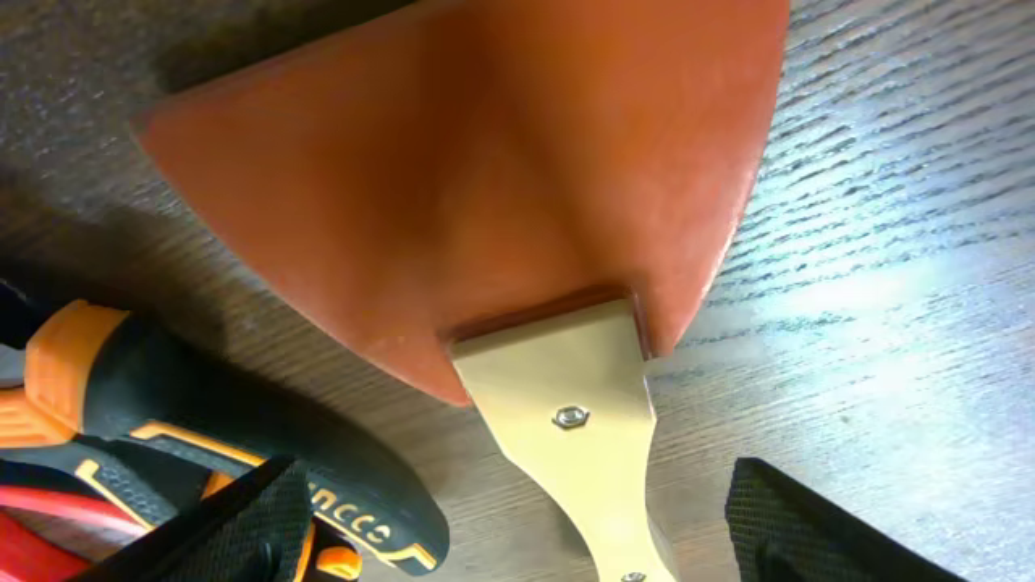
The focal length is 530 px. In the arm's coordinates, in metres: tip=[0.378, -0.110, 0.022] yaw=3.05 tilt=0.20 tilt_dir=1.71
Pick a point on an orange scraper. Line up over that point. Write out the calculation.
Orange scraper: at (469, 172)
Spot straight below the gripper: (509, 427)
Gap right in the picture ≈ -0.006 m
Gap up in the picture ≈ 0.052 m
Picture right, in the arm's axes = (cos(yaw), sin(yaw)) = (cos(3.05), sin(3.05)) = (-0.996, 0.091)
Picture up, in the arm's axes = (-sin(yaw), cos(yaw)) = (-0.091, -0.996)
Move = gap right × picture right + gap up × picture up = -0.006 × (-0.996, 0.091) + 0.052 × (-0.091, -0.996) = (0.001, -0.052) m
Goal = tip + move = (0.378, -0.110) + (0.001, -0.052) = (0.379, -0.162) m
Length of the move = √(0.001² + (-0.052)²) = 0.052 m
Lined up before moving (within 0.02 m)? 0.052 ≥ 0.02, so no
